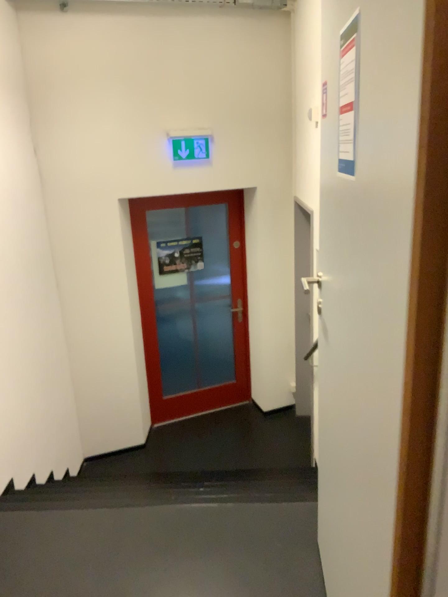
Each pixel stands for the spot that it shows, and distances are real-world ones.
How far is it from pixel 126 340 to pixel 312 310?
1649mm

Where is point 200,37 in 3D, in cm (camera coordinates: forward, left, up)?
(362, 16, 184)

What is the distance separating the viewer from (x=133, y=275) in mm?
3920

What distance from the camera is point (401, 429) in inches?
27.6

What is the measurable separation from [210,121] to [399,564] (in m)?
3.51

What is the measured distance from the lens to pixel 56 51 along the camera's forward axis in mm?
3299

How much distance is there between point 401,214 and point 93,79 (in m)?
3.28

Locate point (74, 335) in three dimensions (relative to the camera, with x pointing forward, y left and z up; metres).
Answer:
(3.79, 1.12, -0.33)

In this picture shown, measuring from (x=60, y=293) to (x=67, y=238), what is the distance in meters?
0.42

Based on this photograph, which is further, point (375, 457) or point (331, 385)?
point (331, 385)

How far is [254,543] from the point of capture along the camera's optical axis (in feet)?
6.11

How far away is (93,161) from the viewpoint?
11.7 ft

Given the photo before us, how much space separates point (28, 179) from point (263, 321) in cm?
223

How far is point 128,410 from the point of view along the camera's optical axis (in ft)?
13.6

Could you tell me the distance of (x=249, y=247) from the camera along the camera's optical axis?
425 centimetres

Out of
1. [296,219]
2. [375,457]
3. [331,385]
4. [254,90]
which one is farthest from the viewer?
[296,219]

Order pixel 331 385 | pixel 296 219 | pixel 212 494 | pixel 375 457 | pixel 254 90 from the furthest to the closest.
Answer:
pixel 296 219 → pixel 254 90 → pixel 212 494 → pixel 331 385 → pixel 375 457

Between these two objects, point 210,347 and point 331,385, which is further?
point 210,347

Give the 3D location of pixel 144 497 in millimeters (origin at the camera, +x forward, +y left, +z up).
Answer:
(2369, 370, -969)

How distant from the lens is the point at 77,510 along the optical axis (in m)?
2.12

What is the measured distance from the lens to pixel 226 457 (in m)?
4.07

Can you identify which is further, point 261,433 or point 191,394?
point 191,394

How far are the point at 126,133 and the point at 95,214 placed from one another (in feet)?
2.05
